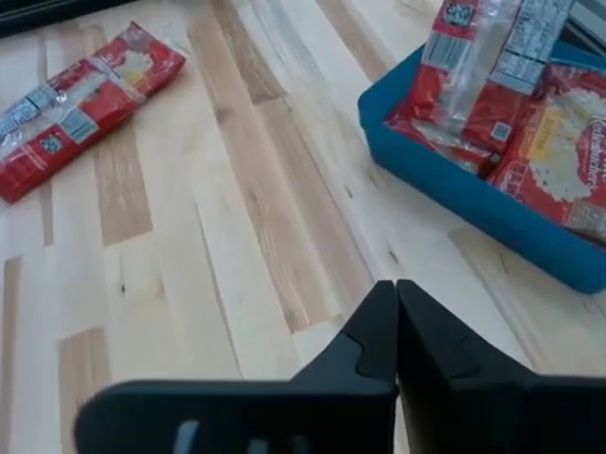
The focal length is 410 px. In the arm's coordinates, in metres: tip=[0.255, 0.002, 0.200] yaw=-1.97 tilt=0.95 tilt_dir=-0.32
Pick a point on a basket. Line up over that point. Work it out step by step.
Basket: pixel (590, 269)
Where the gripper would land: (399, 420)
Error right in the image ≈ 0.144 m
Error up in the image ≈ 0.092 m
Image right, in the arm's axes = (cos(yaw), sin(yaw)) = (cos(-1.97), sin(-1.97)) = (-0.389, -0.921)
Image up, in the arm's axes = (-sin(yaw), cos(yaw)) = (0.921, -0.389)
Move = error right * image right + error up * image up = 0.144 * (-0.389, -0.921) + 0.092 * (0.921, -0.389) = (0.029, -0.168) m
Target = tip + move = (0.255, 0.002) + (0.029, -0.168) = (0.284, -0.166) m
Length of the move = sqrt(0.029^2 + (-0.168)^2) = 0.170 m
Already lined up (within 0.02 m)? 0.170 >= 0.02, so no
